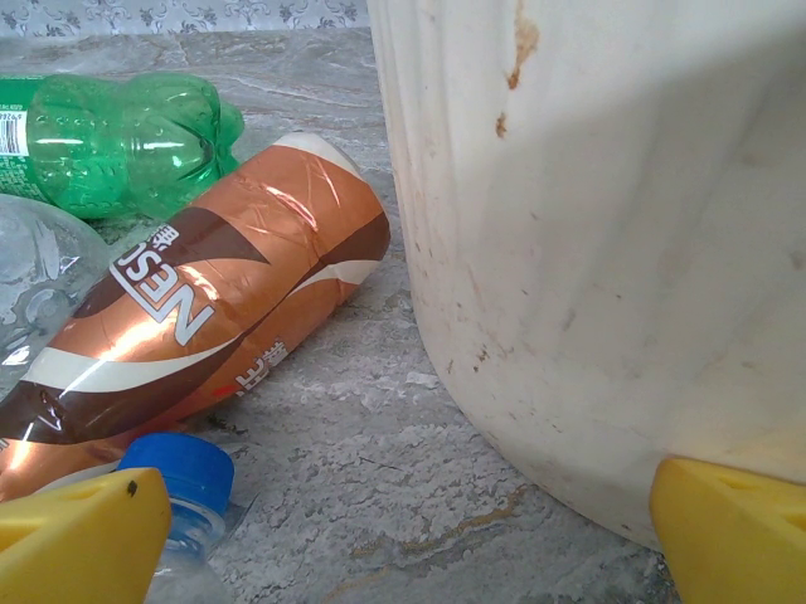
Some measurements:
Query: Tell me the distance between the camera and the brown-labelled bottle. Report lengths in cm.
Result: The depth is 13.5 cm.
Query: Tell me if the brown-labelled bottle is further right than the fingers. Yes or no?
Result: No
